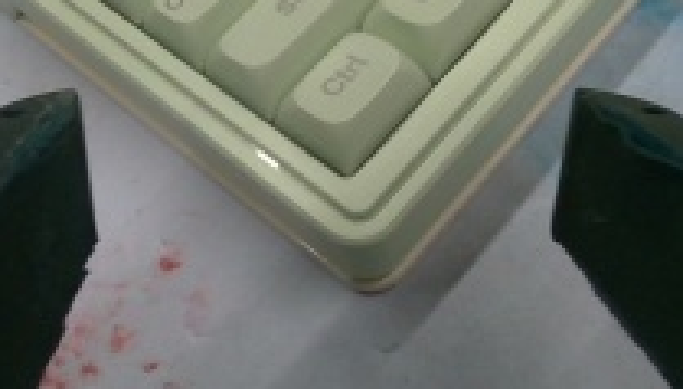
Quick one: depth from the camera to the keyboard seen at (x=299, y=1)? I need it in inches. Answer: 5.0in
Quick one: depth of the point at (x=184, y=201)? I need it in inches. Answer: 5.9in
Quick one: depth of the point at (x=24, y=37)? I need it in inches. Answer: 7.1in
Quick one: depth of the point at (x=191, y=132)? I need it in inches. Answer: 5.3in
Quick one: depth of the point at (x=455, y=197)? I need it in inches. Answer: 5.2in
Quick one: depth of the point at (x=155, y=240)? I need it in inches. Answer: 5.8in
